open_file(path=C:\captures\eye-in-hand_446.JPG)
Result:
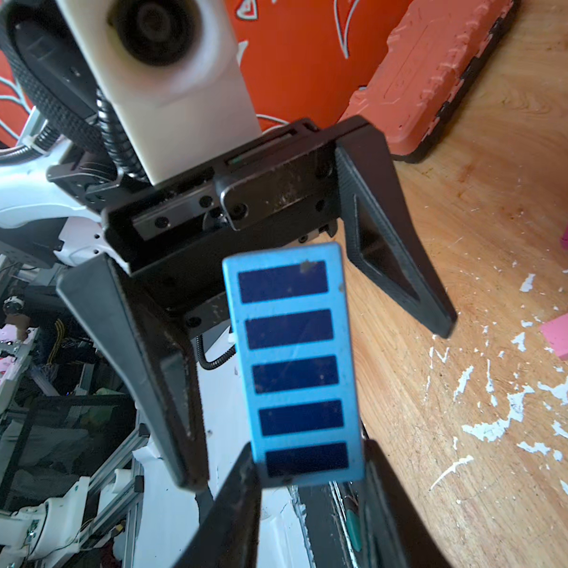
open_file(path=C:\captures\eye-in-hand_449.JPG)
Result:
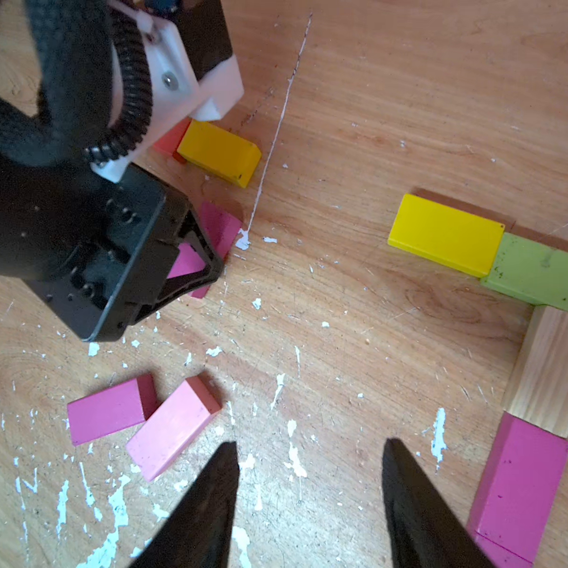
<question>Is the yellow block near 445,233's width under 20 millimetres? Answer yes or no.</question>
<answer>No.</answer>
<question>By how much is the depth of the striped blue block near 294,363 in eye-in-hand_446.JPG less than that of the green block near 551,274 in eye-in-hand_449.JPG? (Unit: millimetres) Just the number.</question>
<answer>96</answer>
